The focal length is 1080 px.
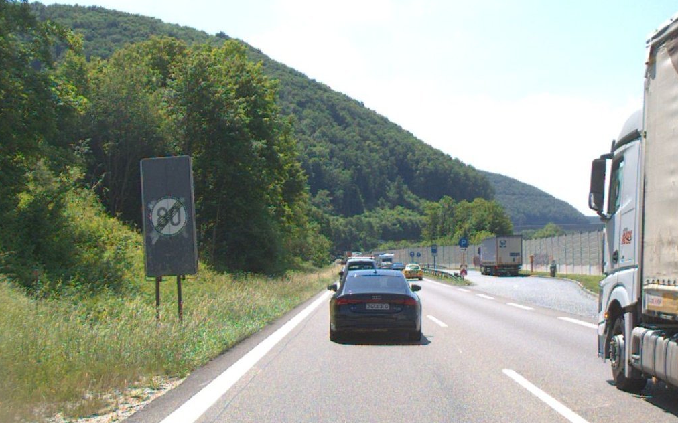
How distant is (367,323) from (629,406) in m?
9.23

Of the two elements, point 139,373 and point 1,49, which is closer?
point 139,373

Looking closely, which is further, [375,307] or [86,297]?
[86,297]

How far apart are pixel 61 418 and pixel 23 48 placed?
81.9ft

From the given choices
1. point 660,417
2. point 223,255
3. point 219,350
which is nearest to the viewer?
point 660,417

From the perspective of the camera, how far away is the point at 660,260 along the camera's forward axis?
1179 cm

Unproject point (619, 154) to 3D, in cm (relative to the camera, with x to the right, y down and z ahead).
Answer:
(371, -71, 1427)

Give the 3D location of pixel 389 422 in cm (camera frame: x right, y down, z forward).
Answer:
(49, 196, 1042)

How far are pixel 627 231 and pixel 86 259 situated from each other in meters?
19.6

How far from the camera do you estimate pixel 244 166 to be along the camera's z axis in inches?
2621

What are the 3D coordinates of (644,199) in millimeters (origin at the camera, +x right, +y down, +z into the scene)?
(3626, -137, 12791)

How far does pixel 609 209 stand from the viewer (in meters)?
14.3

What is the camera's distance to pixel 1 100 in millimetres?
27438

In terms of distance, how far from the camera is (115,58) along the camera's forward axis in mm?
73521

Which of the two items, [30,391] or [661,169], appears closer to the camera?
[661,169]

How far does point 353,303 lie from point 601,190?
7.67 metres

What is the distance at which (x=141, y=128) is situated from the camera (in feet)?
219

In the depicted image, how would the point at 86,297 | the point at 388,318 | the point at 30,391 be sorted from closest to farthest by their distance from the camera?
the point at 30,391 < the point at 388,318 < the point at 86,297

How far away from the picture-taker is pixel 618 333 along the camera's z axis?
46.1 feet

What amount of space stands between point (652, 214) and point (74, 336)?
11.1 m

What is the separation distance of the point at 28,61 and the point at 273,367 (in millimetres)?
16739

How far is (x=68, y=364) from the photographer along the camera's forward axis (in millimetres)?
15887

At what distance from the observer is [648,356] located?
12.4 metres
